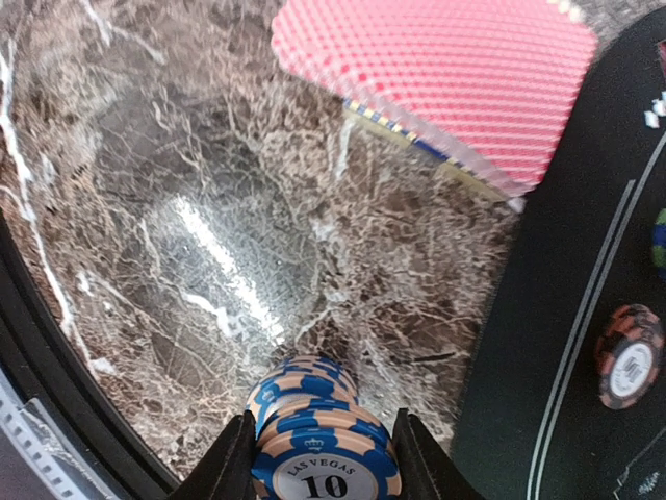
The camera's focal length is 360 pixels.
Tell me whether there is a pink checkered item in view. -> Yes, there is a pink checkered item in view.
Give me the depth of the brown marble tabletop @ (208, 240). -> 134 mm
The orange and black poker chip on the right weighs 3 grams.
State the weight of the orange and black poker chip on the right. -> The orange and black poker chip weighs 3 grams.
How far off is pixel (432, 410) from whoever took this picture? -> 135 mm
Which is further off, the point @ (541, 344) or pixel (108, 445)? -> Pixel (108, 445)
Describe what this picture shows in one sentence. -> A gripper is at a stack of blue and peach poker chips on a brown marbled surface, with a pink checkered item and a black strip holding other chips nearby.
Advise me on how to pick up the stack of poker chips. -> Grip its sides evenly and keep it upright.
